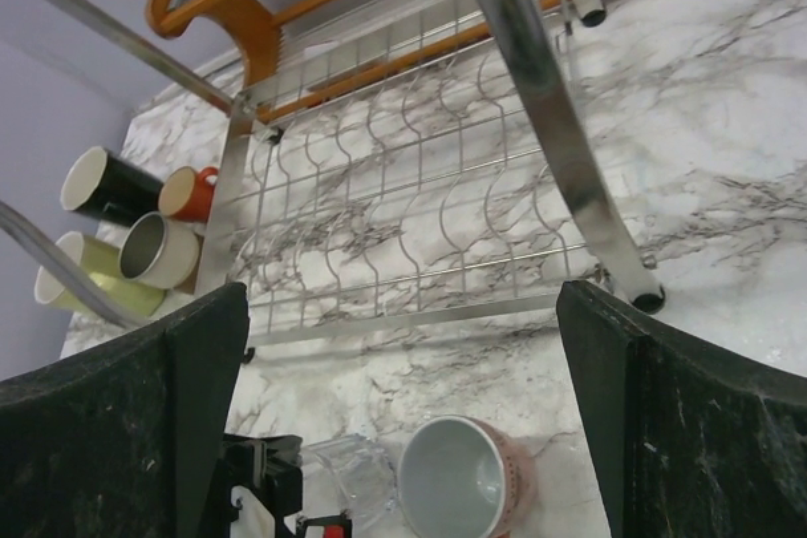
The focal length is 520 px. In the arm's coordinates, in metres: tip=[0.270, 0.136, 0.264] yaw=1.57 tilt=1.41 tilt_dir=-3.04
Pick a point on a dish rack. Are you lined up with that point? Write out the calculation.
Dish rack: pixel (390, 197)
Where the gripper would land if lowered vertically: (609, 411)
Offset right in the image ≈ -0.169 m
Offset up in the image ≈ 0.213 m
Image right, in the arm's axes = (cos(yaw), sin(yaw)) = (cos(1.57), sin(1.57)) = (0.001, 1.000)
Image up, in the arm's axes = (-sin(yaw), cos(yaw)) = (-1.000, 0.001)
Move = offset right * image right + offset up * image up = -0.169 * (0.001, 1.000) + 0.213 * (-1.000, 0.001) = (-0.213, -0.169) m
Goal = tip + move = (0.270, 0.136) + (-0.213, -0.169) = (0.057, -0.033) m
Distance to move = sqrt((-0.213)^2 + (-0.169)^2) = 0.272 m
Lined up (within 0.02 m)? 0.272 >= 0.02, so no
